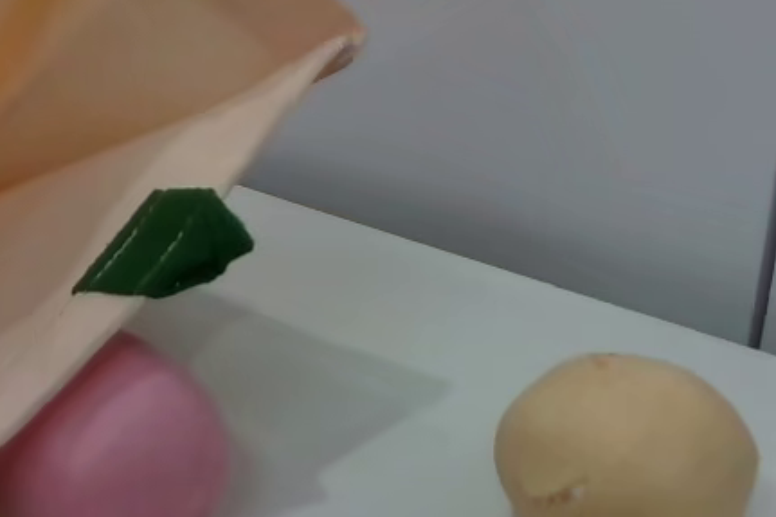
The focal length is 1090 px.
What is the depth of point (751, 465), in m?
0.272
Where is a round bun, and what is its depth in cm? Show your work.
Pixel: (625, 454)
Edges: (501, 421), (749, 496)
Size in the image = √((749 − 501)² + (496 − 421)²) = 259 px
Real size ≈ 6.2 cm
Distance = focal length × real size / size in the image = 1090 × 6.2 / 259 = 26.1 cm
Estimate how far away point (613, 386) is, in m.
0.270
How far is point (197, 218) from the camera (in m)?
0.272
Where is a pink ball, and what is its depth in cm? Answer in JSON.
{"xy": [103, 451], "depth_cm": 26.7}
